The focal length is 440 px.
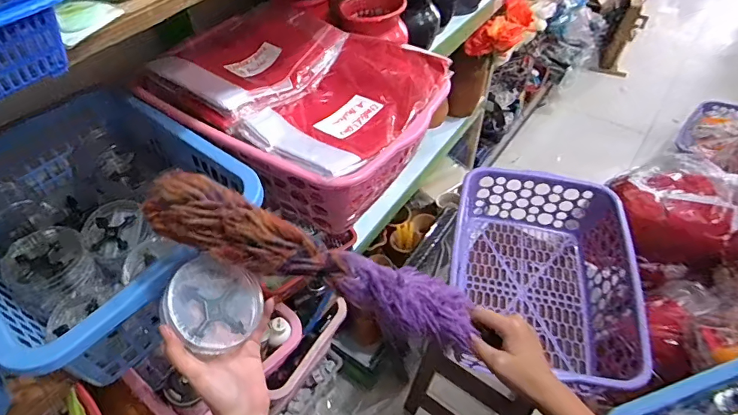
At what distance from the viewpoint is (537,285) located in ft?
3.240

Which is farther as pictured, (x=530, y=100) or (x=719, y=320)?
(x=530, y=100)

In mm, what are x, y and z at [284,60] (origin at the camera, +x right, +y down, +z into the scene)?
(-144, -246, 714)

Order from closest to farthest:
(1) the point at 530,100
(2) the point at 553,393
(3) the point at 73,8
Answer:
1. (3) the point at 73,8
2. (2) the point at 553,393
3. (1) the point at 530,100

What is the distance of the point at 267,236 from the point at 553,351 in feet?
2.352

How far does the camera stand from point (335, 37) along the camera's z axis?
728 mm

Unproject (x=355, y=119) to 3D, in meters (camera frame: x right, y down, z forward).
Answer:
(-0.022, -0.130, 0.644)

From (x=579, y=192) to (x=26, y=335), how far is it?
3.338 feet

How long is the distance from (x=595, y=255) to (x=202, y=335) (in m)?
0.892

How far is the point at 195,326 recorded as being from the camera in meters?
0.386

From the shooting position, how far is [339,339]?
1.468 m

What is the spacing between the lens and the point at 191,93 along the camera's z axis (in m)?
0.605

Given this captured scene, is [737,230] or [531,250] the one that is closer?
[531,250]

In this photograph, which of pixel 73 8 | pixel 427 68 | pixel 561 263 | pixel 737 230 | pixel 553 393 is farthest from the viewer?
pixel 737 230

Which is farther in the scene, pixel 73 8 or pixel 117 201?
pixel 117 201

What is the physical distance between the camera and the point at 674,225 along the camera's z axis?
4.579 feet

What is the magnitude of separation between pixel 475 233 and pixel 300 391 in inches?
30.79

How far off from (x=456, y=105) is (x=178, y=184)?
3.935 ft

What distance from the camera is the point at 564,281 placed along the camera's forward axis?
99.2 centimetres

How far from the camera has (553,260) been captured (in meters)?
1.036

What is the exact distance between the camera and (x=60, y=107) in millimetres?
666

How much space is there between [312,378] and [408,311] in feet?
3.511

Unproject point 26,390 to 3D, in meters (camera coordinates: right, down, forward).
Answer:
(-0.402, 0.214, 0.476)
